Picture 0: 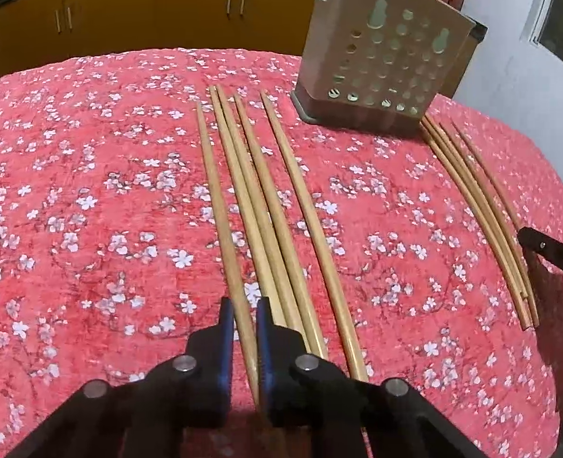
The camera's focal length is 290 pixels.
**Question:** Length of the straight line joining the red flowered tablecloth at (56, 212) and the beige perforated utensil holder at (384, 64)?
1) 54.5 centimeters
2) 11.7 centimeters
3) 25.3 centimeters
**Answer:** 3

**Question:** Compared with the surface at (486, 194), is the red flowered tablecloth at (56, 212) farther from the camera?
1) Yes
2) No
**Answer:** 2

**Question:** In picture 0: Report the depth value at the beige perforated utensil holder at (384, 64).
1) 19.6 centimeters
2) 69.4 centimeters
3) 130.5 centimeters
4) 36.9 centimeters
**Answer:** 1

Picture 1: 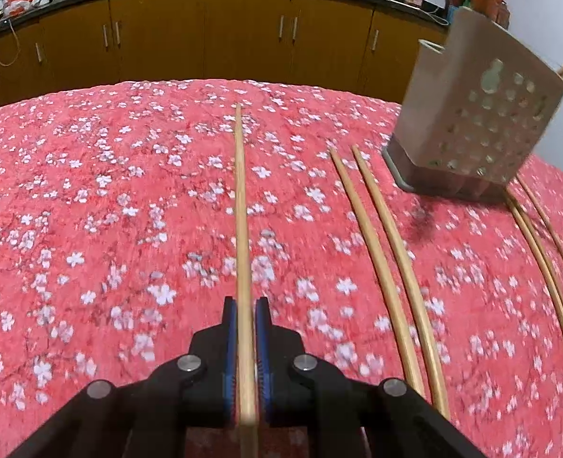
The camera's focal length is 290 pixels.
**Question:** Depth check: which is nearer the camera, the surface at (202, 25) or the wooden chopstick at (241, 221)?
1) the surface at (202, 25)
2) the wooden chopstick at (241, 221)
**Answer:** 2

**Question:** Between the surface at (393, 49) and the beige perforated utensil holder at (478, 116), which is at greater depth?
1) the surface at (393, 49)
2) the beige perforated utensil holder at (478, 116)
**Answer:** 1

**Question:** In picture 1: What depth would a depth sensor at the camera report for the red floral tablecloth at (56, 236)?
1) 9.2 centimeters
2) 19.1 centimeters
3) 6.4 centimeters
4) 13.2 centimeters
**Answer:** 4

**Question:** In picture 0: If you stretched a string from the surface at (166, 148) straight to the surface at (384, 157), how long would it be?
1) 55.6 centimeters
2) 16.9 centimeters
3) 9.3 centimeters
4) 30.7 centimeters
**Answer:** 2

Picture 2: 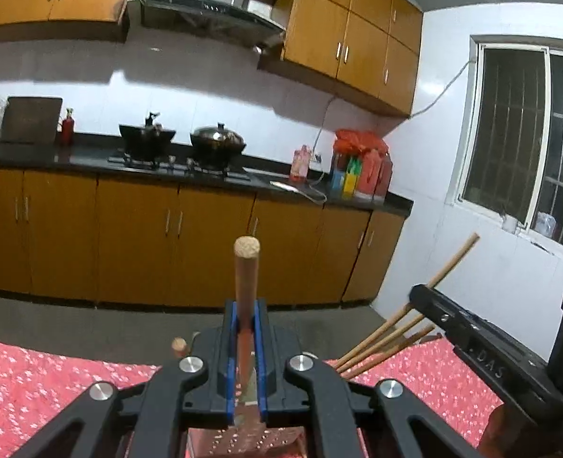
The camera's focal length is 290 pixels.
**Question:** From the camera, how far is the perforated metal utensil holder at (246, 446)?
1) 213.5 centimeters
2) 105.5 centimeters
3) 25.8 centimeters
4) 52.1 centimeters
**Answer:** 3

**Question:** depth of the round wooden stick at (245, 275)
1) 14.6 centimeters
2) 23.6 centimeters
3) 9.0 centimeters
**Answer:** 3

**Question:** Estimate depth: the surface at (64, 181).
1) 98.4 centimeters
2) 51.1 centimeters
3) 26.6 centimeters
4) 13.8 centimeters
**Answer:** 1

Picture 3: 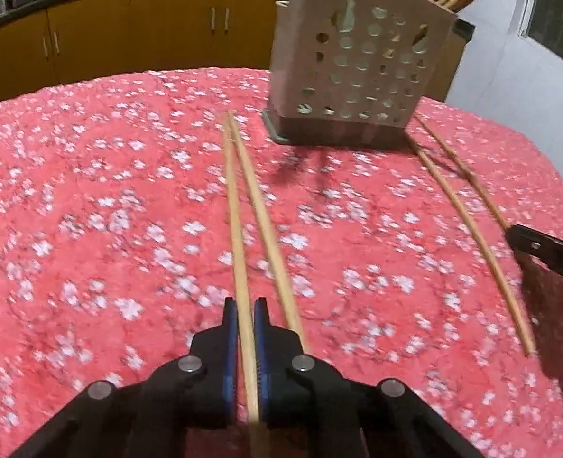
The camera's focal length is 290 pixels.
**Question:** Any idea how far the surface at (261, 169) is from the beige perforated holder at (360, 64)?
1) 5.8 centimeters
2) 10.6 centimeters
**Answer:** 2

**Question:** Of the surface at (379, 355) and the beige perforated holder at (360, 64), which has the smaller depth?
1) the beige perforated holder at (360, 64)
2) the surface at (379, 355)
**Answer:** 2

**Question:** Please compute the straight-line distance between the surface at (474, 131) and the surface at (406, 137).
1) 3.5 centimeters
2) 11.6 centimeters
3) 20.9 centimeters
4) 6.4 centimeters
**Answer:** 3

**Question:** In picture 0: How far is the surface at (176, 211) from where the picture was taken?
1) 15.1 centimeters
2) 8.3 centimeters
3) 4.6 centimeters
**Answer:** 1

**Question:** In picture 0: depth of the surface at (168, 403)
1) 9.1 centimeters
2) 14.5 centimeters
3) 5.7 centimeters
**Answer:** 3

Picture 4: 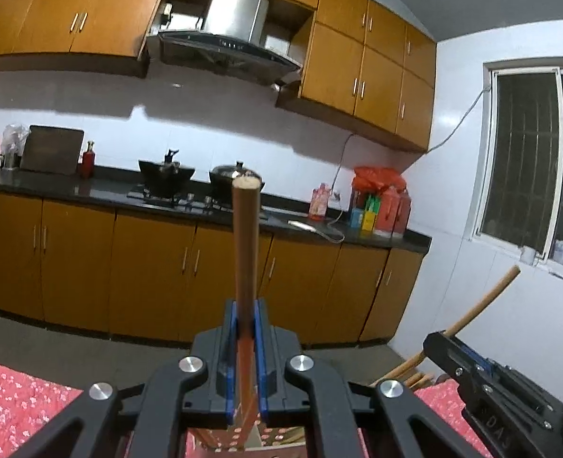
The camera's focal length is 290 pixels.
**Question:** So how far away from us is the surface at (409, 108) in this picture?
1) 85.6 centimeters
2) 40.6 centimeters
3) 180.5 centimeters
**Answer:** 3

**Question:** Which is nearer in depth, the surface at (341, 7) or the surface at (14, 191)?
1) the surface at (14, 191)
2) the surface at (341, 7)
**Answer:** 1

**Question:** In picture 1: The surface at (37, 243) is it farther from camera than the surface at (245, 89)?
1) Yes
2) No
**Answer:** 2

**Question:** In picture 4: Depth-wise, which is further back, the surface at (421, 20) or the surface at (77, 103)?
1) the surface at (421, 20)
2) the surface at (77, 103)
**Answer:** 1

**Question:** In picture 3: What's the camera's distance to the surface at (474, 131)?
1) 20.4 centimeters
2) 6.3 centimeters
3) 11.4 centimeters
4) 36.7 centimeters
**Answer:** 4

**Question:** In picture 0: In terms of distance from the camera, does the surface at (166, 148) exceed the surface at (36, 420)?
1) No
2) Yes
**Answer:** 2

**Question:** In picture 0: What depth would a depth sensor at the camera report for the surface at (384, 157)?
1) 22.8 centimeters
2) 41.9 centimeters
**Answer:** 1

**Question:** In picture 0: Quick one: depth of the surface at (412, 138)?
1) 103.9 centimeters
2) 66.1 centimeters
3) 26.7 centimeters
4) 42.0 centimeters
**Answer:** 3

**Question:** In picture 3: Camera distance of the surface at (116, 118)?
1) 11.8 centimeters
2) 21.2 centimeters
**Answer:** 2

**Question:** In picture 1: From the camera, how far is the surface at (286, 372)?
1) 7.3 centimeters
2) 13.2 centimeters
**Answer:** 1

